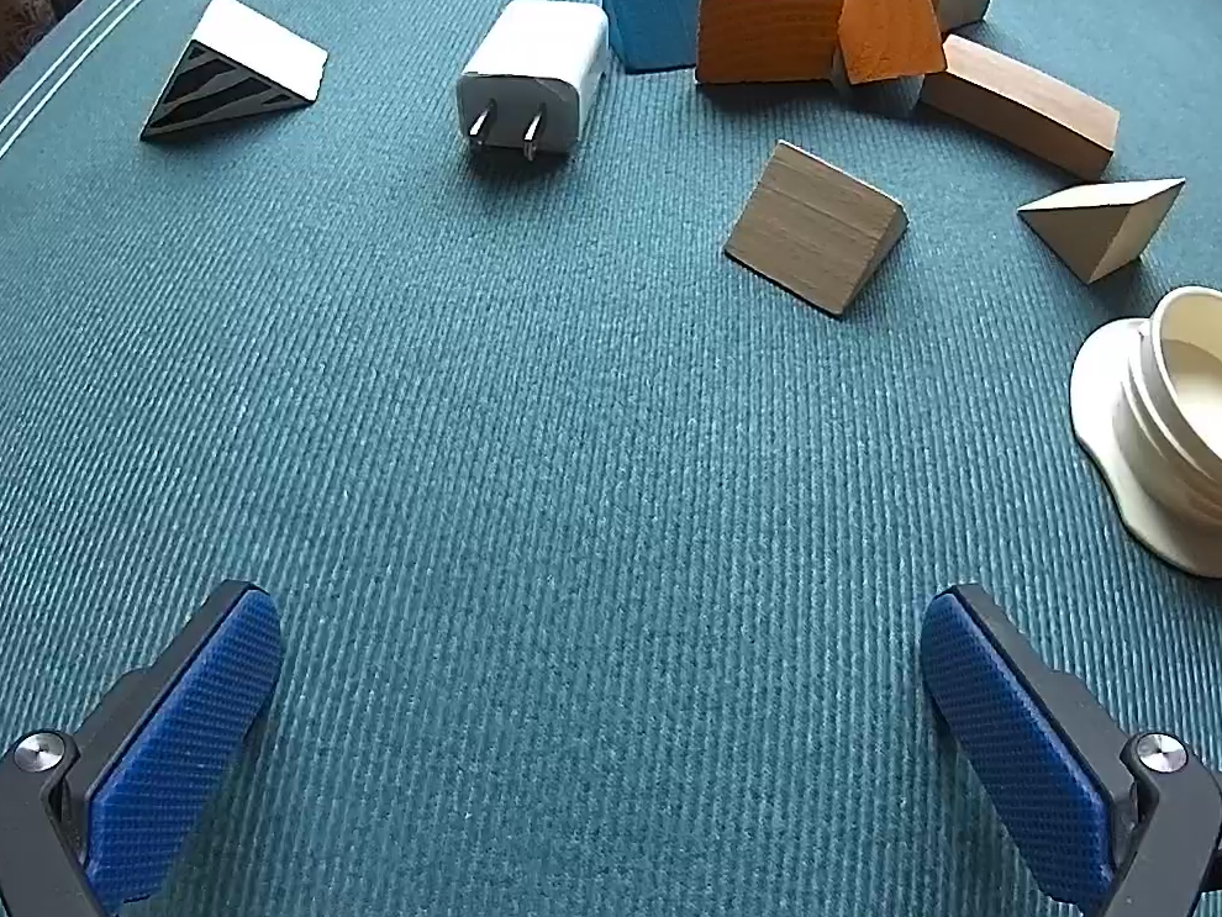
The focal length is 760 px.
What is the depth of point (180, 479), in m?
0.130
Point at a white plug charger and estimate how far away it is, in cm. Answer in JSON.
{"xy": [533, 79], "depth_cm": 17.1}
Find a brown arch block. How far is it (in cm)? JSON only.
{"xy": [1022, 104], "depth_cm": 18.3}
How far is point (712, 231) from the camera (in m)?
0.168
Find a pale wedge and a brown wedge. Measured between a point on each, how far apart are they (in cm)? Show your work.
Pale wedge: at (1096, 221), depth ≈ 15.1 cm
Brown wedge: at (817, 246), depth ≈ 15.4 cm
Offset across the image ≈ 7.4 cm
Depth offset = 15.4 - 15.1 = 0.3 cm
Total distance = √(offset across the image² + depth offset²) = √(7.4² + 0.3²) = 7.4 cm
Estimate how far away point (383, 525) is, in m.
0.126
